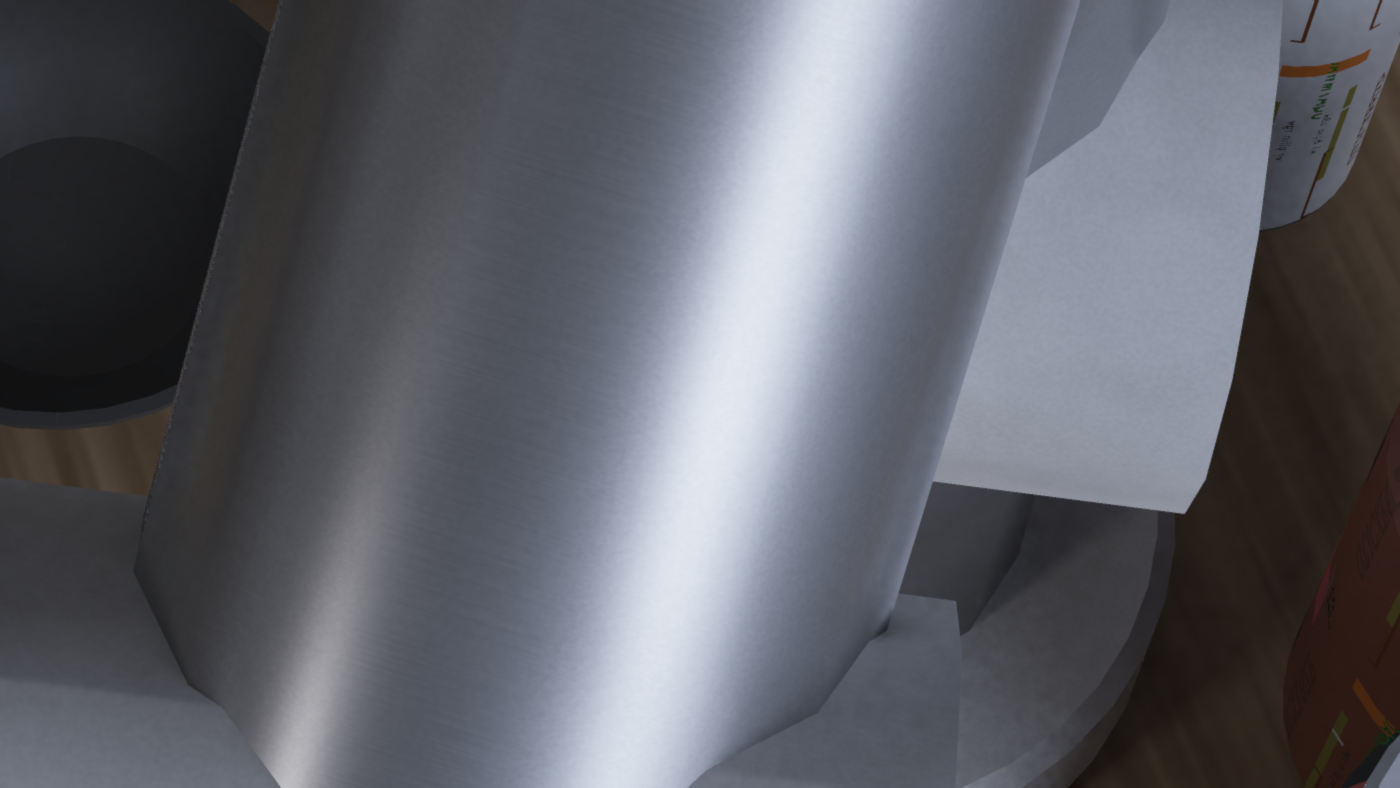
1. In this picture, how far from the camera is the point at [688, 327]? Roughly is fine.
approx. 424 mm
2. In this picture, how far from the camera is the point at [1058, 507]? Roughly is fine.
approx. 813 mm
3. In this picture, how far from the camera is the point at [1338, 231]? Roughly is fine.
approx. 884 mm
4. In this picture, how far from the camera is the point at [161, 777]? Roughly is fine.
approx. 438 mm
